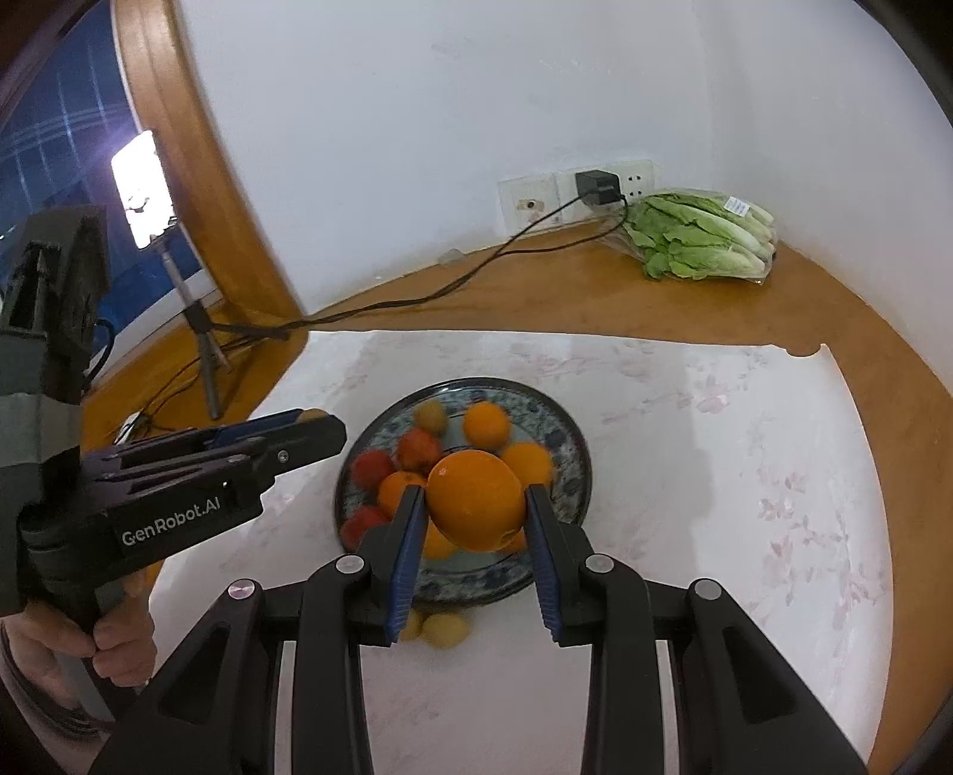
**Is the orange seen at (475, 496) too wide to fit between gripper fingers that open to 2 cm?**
yep

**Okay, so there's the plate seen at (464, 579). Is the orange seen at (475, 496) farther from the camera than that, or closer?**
closer

